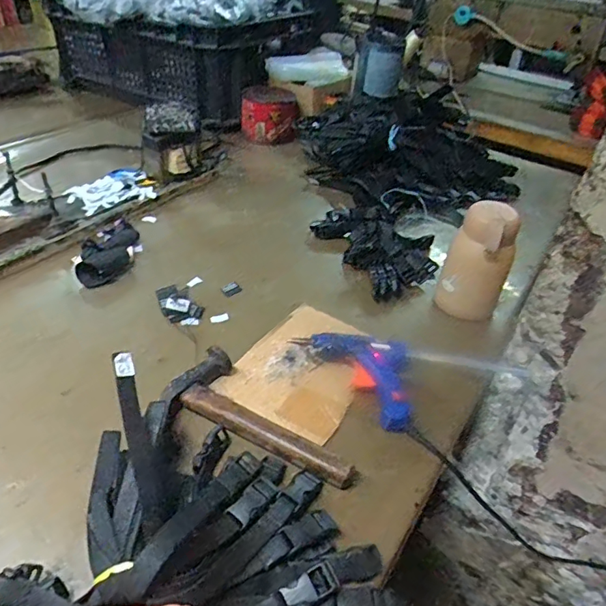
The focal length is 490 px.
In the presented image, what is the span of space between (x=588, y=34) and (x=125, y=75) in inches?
42.51

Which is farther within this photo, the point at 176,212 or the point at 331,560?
the point at 176,212

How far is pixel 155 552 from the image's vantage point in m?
0.330

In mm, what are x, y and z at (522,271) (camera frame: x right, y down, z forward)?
(324, -46, 725)

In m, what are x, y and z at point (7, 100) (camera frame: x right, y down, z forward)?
(-0.680, -0.466, 1.135)

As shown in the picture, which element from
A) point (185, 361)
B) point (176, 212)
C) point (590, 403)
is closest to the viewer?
point (590, 403)

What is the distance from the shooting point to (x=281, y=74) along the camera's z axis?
41.06 inches

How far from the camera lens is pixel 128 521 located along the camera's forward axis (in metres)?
0.339

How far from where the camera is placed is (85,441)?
438 mm

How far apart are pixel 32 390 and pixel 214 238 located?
33.6 centimetres

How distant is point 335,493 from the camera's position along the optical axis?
42.3 cm

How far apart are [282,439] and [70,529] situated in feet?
0.590

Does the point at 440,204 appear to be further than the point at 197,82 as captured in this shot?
No

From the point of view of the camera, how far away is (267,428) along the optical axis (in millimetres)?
446

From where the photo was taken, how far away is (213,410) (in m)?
0.454

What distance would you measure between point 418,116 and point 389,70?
0.231 meters

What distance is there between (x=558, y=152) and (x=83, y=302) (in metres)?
0.946

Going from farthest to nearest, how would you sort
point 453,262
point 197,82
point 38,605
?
point 197,82
point 453,262
point 38,605

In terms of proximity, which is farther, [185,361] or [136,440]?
[185,361]

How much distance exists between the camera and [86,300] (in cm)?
58.6

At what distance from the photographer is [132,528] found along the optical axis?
0.335 meters

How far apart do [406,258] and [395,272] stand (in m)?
0.026

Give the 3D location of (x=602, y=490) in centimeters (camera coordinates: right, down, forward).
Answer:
(26.9, 16.9, 44.4)
